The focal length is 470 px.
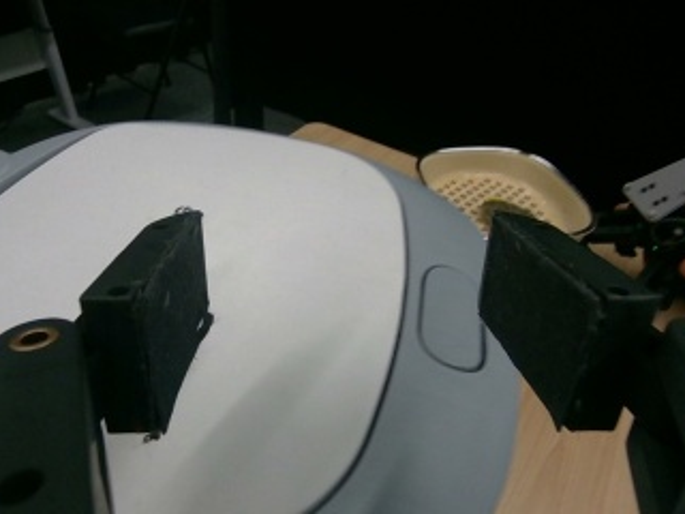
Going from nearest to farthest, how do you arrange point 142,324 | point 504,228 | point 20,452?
point 20,452, point 142,324, point 504,228

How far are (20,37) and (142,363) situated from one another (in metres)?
2.25

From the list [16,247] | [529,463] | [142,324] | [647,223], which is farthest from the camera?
[647,223]

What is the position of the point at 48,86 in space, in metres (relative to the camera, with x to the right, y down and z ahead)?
(-1.347, -0.780, 2.035)

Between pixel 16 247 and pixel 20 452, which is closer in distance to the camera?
pixel 20 452

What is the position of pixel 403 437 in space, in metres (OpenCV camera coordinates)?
(0.015, 0.045, 0.116)

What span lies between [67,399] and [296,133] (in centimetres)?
70.3

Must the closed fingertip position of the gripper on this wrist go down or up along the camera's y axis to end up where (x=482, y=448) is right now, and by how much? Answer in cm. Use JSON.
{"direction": "down", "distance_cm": 4.6}

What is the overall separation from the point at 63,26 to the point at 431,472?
7.975 ft

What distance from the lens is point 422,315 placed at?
14.5cm

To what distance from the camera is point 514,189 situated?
476mm

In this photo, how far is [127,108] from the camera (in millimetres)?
2114

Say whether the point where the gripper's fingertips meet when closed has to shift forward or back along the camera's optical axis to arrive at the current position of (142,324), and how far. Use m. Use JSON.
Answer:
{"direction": "back", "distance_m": 0.040}

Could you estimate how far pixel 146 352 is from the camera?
0.243ft

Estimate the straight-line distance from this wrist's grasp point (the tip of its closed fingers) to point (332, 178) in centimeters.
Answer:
9.5

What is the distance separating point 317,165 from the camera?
205 mm

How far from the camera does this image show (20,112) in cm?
197.7

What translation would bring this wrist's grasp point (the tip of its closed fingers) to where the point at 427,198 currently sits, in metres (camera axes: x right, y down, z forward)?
(0.031, -0.026, 0.082)

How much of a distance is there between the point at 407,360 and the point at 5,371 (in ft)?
0.32

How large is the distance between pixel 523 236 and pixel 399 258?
0.07 meters

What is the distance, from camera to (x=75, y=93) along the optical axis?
6.915ft

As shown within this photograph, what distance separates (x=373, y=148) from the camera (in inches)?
28.31

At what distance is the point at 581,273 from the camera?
0.269 ft

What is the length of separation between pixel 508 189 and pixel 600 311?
42.6cm

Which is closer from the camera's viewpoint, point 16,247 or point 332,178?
point 16,247

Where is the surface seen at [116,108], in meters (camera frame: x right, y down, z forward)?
(-1.056, -0.696, 2.105)
